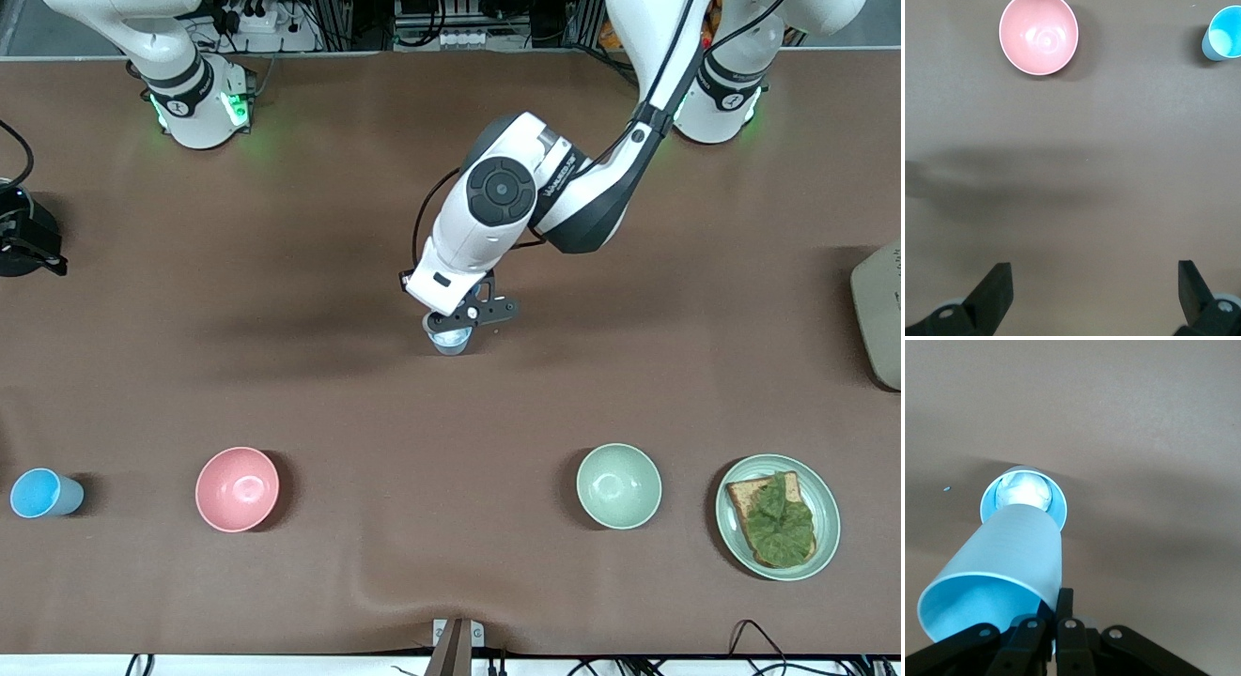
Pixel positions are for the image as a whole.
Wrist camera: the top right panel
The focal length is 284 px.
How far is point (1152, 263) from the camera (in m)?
0.582
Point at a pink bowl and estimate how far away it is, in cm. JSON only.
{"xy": [1039, 32], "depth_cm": 50.8}
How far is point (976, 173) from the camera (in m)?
0.569
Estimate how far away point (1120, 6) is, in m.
0.503
